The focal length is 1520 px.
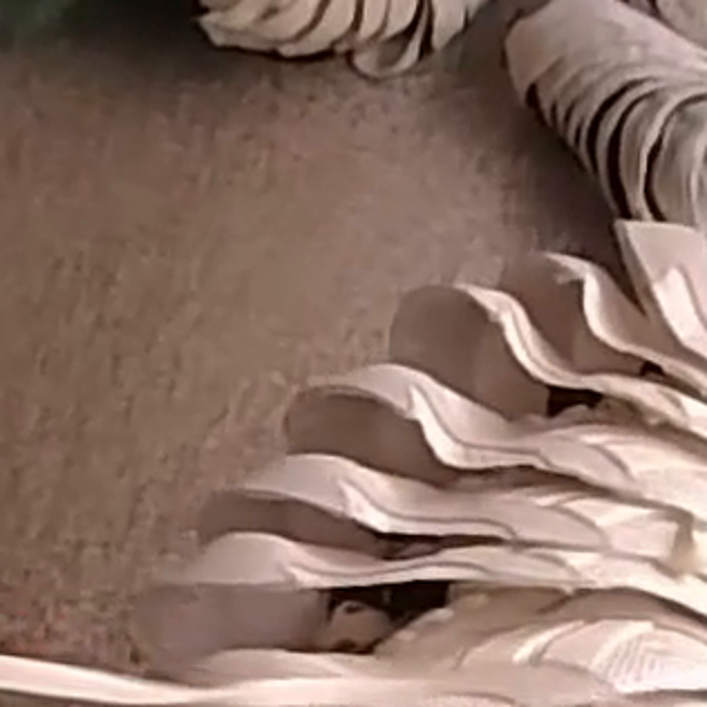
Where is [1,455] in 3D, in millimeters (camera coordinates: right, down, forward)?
(-251, 73, 1092)

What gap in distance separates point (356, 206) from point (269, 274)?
10.5 centimetres

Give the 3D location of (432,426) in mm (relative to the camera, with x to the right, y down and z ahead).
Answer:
(29, 27, 552)

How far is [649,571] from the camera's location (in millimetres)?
502

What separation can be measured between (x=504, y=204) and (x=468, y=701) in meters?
0.86

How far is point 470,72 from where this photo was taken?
1.41 metres

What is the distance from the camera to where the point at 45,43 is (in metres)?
1.47

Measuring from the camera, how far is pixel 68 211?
127.9 cm

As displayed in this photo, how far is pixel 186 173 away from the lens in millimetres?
1324

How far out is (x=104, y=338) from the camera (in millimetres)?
1171

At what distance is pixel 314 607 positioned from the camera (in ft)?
1.80

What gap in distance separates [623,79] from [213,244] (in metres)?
0.36

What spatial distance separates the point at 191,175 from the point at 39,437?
317 millimetres

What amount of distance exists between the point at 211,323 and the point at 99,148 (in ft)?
0.82

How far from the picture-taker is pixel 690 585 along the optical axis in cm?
50.5

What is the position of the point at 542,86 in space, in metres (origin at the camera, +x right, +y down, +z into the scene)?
(0.159, -0.224, 1.273)

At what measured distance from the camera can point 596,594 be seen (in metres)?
0.49
